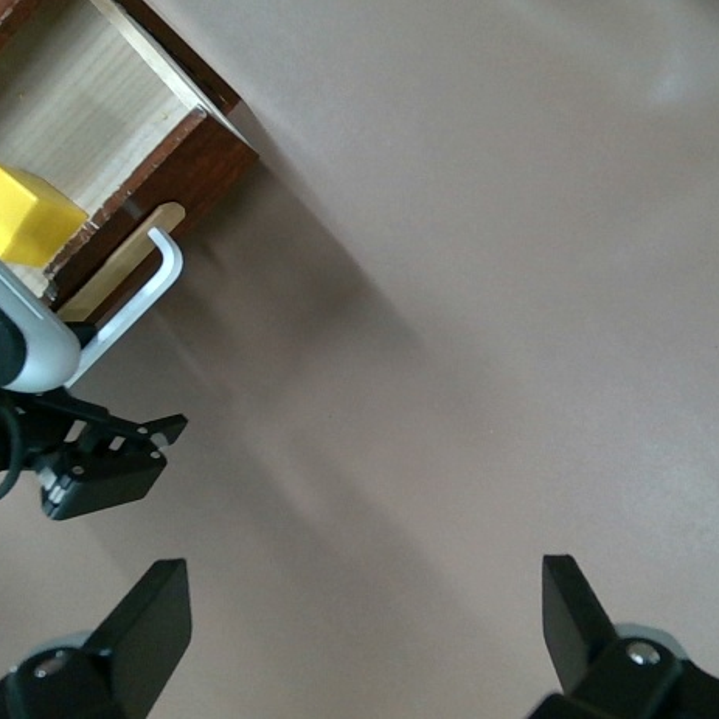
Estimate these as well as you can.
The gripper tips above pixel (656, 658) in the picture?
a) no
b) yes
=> b)
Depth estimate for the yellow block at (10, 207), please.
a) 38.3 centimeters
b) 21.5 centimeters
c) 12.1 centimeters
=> a)
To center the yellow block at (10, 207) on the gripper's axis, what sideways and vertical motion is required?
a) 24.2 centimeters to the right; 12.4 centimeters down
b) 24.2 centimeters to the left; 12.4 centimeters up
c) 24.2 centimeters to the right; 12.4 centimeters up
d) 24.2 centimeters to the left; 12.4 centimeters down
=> b)
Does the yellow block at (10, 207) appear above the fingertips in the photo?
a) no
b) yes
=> b)
